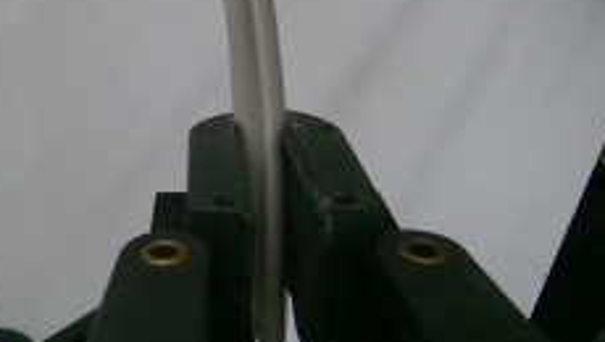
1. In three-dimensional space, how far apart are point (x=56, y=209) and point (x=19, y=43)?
approximately 11.1 cm
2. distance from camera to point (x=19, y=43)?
approximately 30.8 cm
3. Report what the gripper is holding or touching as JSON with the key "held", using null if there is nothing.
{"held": "long, thin white strip or cable"}
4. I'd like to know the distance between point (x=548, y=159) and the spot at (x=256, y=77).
approximately 25.8 cm
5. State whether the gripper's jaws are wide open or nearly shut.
The jaws are nearly shut.
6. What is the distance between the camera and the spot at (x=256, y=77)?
approximately 10.2 cm
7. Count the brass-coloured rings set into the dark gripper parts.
Two brass-coloured rings
